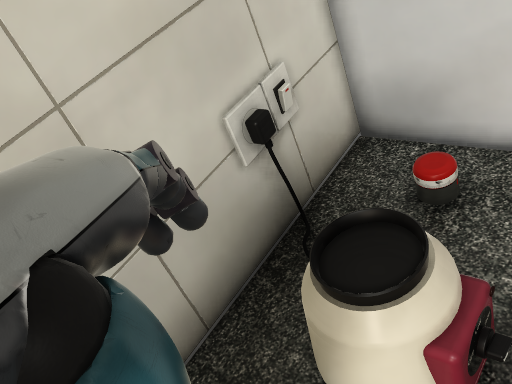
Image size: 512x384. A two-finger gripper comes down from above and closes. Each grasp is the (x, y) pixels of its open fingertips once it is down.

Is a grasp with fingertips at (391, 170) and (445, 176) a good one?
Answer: No

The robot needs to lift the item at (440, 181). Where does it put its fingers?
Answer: [[407, 182], [466, 174]]

